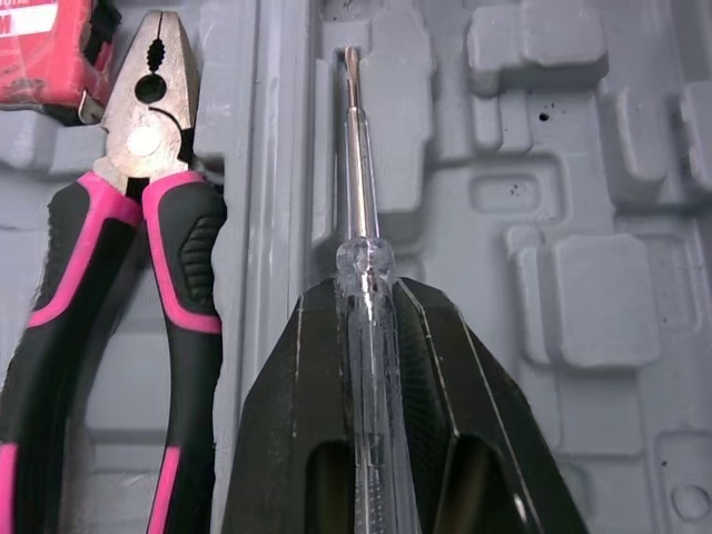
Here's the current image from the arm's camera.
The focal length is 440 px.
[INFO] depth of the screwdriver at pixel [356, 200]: 4.4 inches.
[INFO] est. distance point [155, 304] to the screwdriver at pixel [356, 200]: 2.6 inches.
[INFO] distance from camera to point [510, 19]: 4.6 inches.
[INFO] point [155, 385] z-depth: 4.8 inches.
